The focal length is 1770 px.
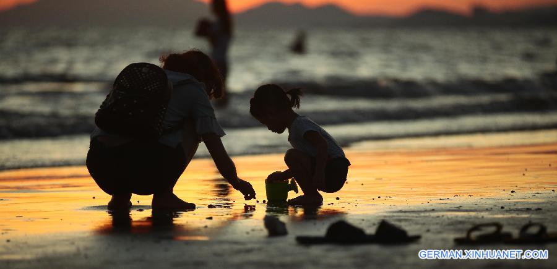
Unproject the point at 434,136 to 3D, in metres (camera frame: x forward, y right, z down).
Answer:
(28.27, 2.49, 0.03)

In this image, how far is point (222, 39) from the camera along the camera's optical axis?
117 ft

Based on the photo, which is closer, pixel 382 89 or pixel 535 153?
pixel 535 153

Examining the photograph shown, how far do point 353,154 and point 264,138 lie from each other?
4876 mm

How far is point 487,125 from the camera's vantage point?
32.6 metres

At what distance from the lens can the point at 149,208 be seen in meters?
12.6

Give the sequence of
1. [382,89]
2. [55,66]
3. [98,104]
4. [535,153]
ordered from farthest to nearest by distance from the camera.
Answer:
[55,66] > [382,89] > [98,104] > [535,153]

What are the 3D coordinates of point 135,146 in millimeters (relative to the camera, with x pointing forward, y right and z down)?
(11664, -943, 77)

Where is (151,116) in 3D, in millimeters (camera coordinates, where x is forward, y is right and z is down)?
(11273, -805, -114)

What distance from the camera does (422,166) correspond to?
61.4 feet

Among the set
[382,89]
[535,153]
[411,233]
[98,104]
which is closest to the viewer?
[411,233]

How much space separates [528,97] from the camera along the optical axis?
46219 mm

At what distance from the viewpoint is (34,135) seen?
28.4m

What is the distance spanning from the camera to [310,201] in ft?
42.4

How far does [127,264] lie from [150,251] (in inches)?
25.0

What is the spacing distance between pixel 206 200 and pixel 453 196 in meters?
1.90

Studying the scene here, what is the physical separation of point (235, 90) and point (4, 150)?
101 ft

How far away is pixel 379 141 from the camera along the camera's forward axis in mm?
26297

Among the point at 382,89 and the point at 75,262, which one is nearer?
the point at 75,262

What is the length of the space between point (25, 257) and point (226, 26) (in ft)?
88.6

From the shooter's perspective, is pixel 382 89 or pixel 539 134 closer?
pixel 539 134

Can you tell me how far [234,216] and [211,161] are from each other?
9274 mm

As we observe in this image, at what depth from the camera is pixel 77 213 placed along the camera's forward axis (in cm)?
1228
